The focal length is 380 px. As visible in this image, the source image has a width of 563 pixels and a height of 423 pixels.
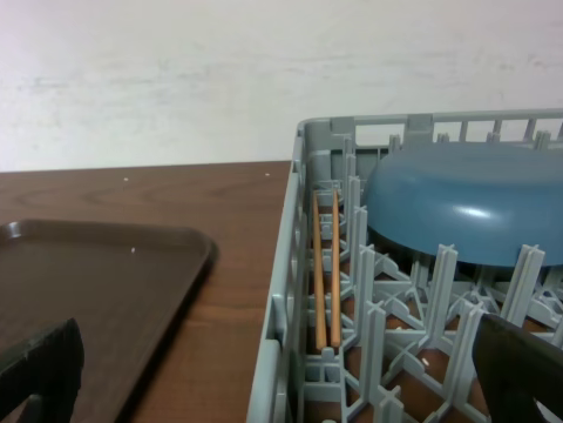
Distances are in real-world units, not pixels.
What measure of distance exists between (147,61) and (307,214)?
1.143 feet

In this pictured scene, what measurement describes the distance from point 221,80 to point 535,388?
0.567 m

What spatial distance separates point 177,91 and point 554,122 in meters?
0.524

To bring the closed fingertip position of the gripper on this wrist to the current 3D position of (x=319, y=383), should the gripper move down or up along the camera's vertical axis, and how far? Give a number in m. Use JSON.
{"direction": "down", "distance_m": 0.081}

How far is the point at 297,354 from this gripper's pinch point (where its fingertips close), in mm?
161

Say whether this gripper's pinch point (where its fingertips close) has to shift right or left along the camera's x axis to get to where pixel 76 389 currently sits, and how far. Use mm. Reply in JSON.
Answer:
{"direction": "left", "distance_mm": 50}

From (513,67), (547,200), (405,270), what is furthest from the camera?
(513,67)

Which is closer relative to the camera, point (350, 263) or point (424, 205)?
point (424, 205)

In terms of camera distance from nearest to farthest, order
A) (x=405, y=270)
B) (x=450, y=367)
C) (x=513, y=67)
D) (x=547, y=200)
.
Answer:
(x=450, y=367) → (x=547, y=200) → (x=405, y=270) → (x=513, y=67)

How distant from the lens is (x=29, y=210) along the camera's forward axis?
533 millimetres

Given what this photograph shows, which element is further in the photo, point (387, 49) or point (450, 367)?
point (387, 49)

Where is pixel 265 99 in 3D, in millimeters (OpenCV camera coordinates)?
(-24, -169, 575)

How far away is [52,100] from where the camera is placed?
59.8 cm

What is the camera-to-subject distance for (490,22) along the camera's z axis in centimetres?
50.5

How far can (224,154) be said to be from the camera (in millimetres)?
625

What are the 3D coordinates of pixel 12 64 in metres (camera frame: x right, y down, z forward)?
(-0.411, -0.225, 0.573)

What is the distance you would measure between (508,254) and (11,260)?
491mm

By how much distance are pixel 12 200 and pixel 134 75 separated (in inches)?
10.33

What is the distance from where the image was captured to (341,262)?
37.1cm

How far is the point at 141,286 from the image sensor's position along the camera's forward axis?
375 millimetres

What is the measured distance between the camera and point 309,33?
526mm

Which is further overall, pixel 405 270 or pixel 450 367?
pixel 405 270

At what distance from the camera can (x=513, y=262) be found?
0.831 feet

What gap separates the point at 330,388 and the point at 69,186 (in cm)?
52.6

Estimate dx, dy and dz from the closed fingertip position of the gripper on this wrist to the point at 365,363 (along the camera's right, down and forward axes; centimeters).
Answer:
(5.1, 5.6, 13.3)

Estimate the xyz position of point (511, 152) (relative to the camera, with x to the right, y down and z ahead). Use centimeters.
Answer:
(21.0, -5.4, 34.4)

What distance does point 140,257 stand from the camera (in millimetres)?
416
